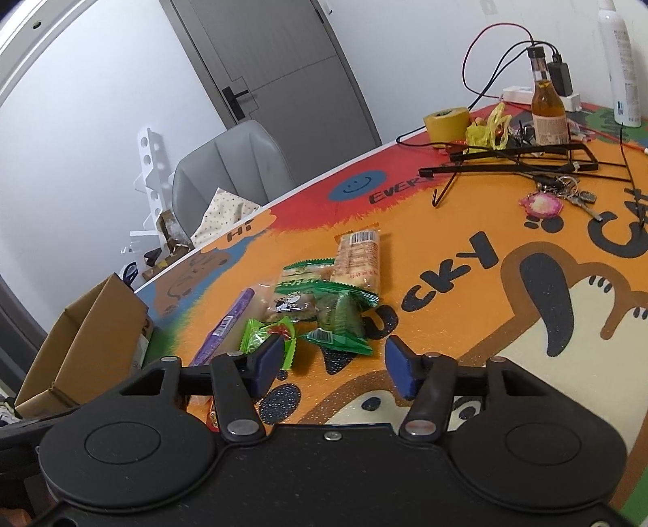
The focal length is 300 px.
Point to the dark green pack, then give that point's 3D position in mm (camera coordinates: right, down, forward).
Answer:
(340, 320), at (5, 36, 208)

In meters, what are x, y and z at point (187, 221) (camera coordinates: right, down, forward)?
(-0.536, -0.171, 1.022)

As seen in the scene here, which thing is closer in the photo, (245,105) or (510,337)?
(510,337)

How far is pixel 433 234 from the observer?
0.286 m

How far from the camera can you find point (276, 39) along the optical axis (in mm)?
1477

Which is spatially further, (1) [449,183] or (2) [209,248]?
(2) [209,248]

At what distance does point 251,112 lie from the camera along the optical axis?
1685 mm

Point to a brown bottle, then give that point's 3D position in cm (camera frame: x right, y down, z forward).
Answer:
(546, 109), at (27.7, -20.5, 27.9)

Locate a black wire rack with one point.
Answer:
[510,158]

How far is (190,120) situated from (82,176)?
35.34 inches

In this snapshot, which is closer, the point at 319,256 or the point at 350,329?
the point at 350,329

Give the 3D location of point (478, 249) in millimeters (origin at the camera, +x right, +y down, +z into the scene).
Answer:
(127, -15, 242)

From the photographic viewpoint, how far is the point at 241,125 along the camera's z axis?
1.014 metres

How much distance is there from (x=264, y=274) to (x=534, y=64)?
448 mm

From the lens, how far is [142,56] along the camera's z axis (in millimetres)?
1276

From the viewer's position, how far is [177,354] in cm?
31.0

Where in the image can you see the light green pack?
(264, 334)

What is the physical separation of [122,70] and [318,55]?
1306 mm

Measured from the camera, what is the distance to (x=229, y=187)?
3.513 ft

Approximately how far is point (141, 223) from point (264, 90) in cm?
122.0

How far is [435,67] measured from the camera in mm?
916
